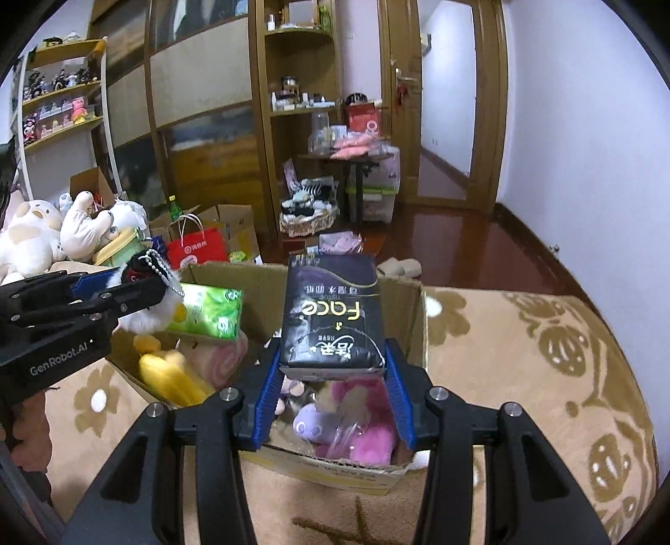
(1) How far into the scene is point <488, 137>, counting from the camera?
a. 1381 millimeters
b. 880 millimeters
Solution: a. 1381 millimeters
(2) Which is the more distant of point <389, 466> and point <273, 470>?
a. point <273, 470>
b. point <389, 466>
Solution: a. point <273, 470>
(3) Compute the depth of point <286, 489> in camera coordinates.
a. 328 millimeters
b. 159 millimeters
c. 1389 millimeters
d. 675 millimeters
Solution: b. 159 millimeters
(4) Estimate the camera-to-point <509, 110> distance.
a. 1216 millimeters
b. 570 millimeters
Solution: a. 1216 millimeters
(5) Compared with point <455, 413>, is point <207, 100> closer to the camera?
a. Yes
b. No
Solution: b. No
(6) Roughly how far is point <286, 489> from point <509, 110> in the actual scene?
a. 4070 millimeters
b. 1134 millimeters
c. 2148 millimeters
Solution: c. 2148 millimeters
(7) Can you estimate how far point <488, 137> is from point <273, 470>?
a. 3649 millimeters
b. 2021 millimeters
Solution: b. 2021 millimeters
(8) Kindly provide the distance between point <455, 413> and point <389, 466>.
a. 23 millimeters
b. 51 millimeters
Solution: b. 51 millimeters
